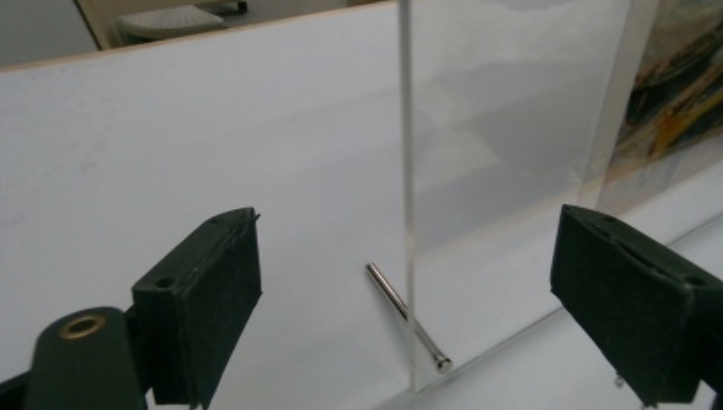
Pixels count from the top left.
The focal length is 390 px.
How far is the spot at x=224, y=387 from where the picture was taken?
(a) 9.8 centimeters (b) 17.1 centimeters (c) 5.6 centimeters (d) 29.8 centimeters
b

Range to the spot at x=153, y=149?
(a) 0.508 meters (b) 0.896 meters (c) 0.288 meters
c

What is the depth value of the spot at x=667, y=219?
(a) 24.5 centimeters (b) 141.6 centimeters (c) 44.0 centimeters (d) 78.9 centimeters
a

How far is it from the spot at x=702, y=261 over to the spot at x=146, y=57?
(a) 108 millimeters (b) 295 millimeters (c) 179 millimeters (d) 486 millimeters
d

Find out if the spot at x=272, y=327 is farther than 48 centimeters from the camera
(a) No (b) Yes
a

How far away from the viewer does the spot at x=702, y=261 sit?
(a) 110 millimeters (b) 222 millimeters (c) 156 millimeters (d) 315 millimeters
b

